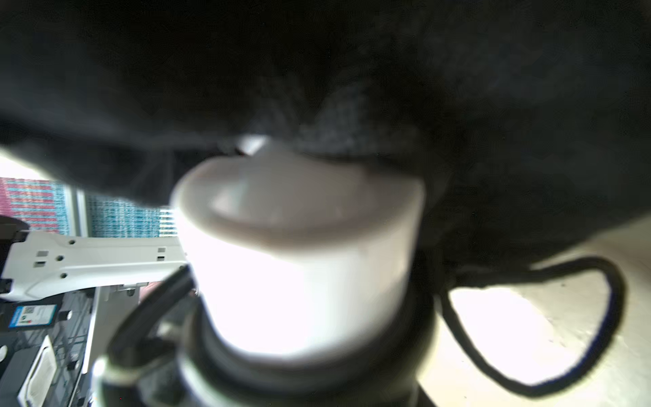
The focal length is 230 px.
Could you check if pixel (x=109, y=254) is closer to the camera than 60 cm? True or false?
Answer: True.
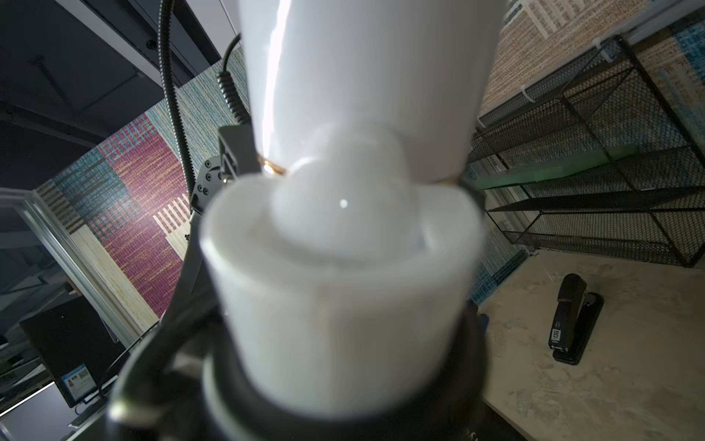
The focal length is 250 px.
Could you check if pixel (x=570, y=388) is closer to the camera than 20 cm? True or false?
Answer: False.
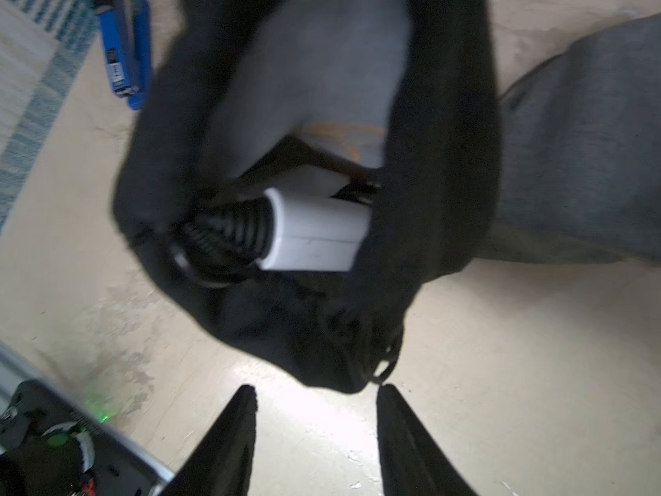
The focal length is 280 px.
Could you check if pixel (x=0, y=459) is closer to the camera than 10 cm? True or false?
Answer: False.
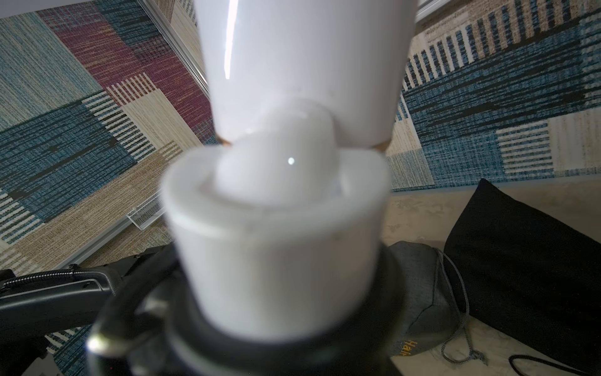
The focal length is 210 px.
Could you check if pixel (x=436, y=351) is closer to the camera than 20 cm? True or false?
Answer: False.
